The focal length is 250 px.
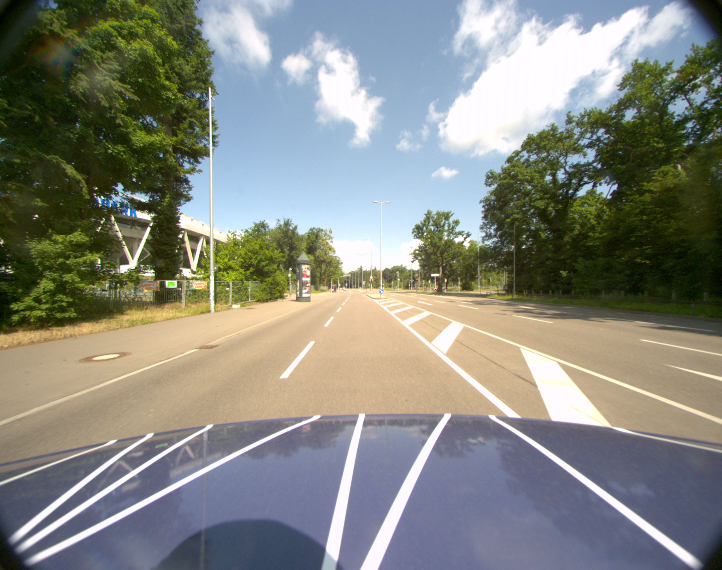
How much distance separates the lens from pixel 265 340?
328 inches

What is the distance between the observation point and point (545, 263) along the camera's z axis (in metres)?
30.1

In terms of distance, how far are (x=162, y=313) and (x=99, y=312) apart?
2549mm

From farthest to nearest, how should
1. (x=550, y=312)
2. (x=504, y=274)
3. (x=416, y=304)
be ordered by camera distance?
1. (x=504, y=274)
2. (x=416, y=304)
3. (x=550, y=312)

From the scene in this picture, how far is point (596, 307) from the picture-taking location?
628 inches

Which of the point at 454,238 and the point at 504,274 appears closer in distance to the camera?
the point at 504,274

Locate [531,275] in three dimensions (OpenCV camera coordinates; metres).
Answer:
(25.99, -1.89, 38.87)

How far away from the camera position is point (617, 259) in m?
23.8

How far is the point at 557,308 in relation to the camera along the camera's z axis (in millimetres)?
17139

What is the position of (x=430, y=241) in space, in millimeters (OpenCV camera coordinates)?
(12690, -8612, 47270)

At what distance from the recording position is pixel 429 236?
1891 inches

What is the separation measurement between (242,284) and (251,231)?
5307 cm

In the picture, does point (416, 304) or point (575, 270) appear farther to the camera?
point (575, 270)

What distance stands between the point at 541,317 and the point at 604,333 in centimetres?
384

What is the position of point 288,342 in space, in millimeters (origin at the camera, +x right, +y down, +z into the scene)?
(-2308, 1714, 7903)

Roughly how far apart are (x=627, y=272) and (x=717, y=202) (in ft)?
23.8

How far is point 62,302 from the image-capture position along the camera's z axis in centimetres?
861

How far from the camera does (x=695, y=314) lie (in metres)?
11.3

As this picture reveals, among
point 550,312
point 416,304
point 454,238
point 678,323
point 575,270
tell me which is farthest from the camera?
point 454,238

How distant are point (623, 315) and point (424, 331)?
477 inches

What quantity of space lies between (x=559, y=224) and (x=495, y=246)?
9.74 meters

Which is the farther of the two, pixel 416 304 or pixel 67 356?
pixel 416 304

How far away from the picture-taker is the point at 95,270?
1162 cm
